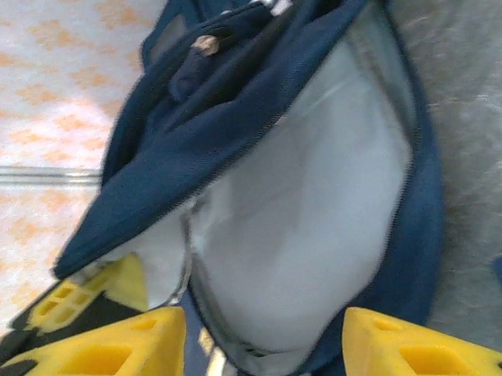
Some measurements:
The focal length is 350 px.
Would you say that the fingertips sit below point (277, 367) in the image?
no
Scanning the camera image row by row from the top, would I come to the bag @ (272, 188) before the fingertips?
yes
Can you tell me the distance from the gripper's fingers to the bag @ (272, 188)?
23.4 cm
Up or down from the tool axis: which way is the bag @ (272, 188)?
down
